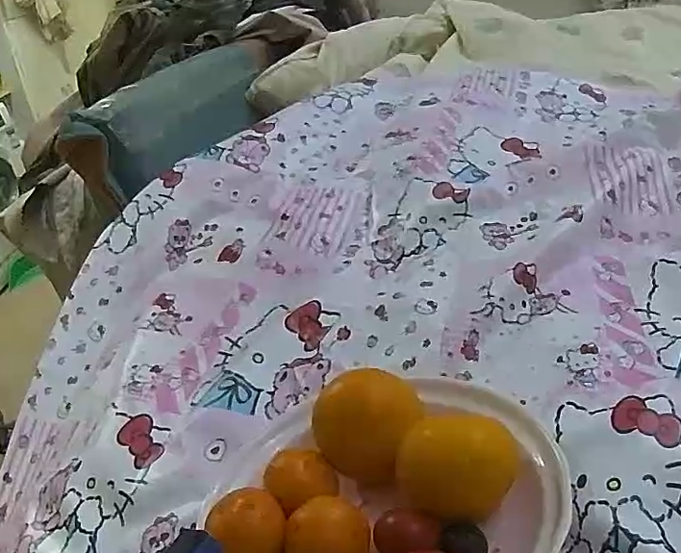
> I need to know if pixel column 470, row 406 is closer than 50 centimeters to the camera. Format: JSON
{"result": true}
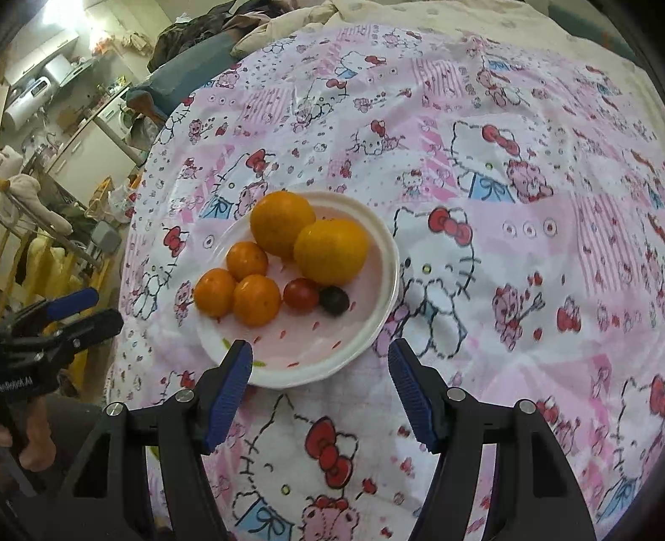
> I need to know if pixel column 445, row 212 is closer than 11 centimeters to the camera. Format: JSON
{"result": false}
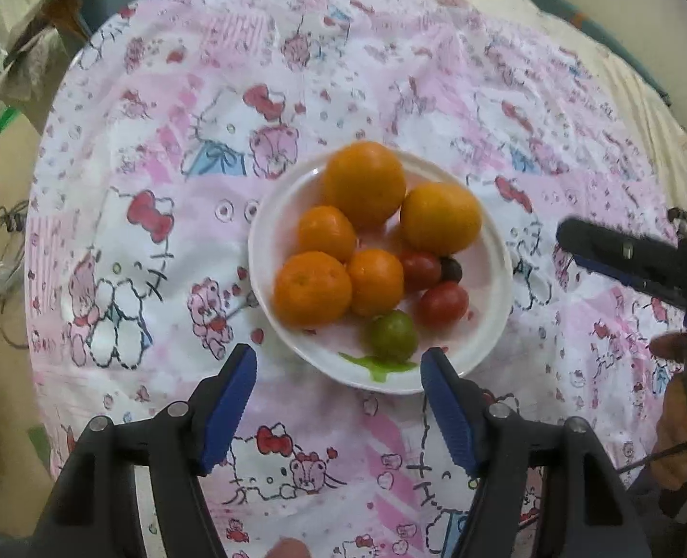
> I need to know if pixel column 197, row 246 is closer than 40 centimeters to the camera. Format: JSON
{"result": true}
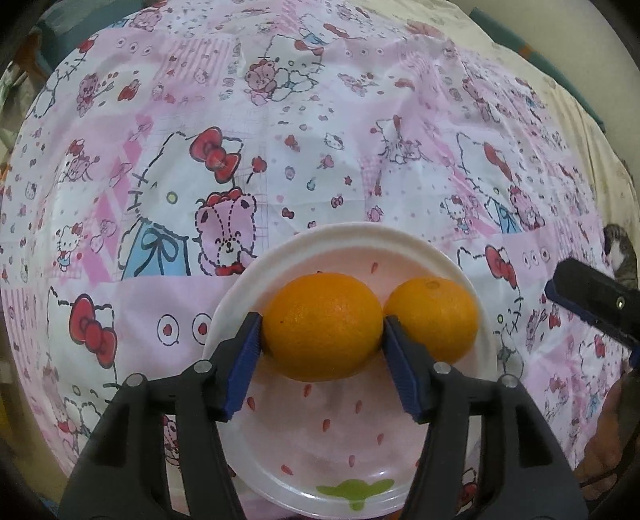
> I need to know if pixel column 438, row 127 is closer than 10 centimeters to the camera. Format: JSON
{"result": false}
